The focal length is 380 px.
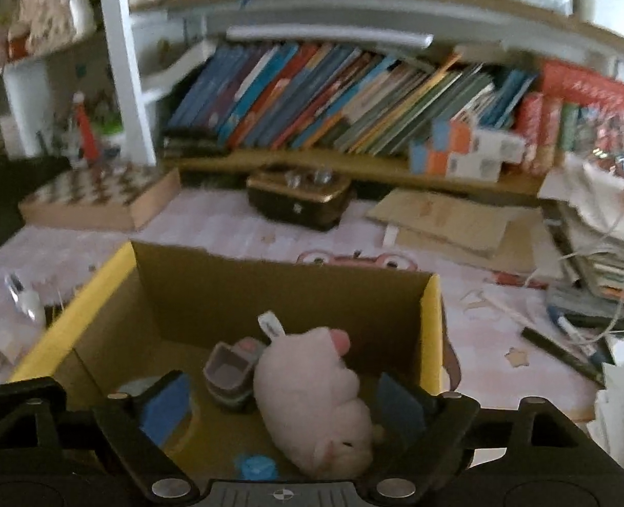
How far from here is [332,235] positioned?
1.641ft

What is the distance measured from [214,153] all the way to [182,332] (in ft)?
1.307

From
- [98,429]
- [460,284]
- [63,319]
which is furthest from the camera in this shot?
[460,284]

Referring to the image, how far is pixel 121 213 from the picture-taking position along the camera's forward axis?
50.1cm

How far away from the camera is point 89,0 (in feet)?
1.581

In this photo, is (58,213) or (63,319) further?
(58,213)

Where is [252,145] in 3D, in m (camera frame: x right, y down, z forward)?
(-0.104, -0.193, 0.657)

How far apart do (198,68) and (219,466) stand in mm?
596

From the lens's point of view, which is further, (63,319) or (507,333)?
(507,333)

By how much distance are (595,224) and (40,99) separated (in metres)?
1.139

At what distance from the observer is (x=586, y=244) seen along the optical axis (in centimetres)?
38.0

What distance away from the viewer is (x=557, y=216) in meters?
0.509

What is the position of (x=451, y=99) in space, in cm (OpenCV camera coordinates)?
(22.2, -24.6, 54.6)

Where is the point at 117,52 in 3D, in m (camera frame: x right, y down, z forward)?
(-0.305, -0.335, 0.500)

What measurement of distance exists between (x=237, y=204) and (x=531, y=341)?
0.445 meters

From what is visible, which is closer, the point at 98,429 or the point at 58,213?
the point at 98,429

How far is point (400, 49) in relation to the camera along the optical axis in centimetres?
52.2

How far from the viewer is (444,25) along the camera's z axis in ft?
1.794

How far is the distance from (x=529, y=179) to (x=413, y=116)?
21.8cm

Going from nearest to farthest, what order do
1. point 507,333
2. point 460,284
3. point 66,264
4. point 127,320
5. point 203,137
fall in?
point 127,320
point 507,333
point 460,284
point 66,264
point 203,137

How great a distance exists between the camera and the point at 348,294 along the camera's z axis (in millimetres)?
264

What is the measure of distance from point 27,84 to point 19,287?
64.9cm

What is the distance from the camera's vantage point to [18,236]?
535 mm
